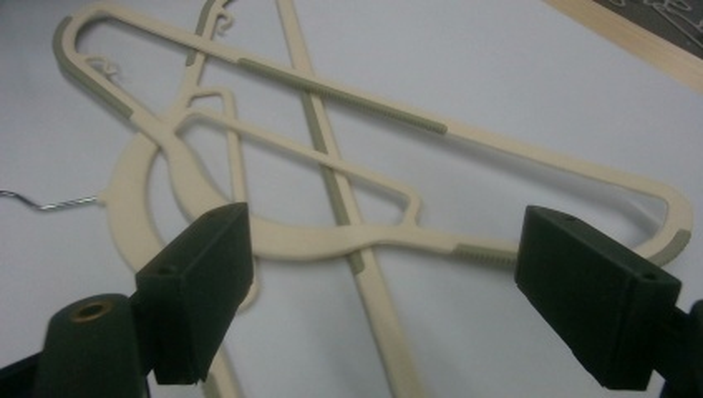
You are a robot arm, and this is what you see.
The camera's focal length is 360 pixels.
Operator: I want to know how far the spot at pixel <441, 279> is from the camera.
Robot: Around 181 mm.
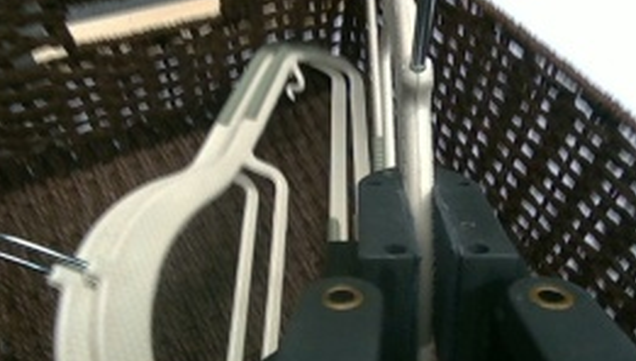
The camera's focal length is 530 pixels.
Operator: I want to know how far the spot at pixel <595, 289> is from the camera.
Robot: Around 237 mm.
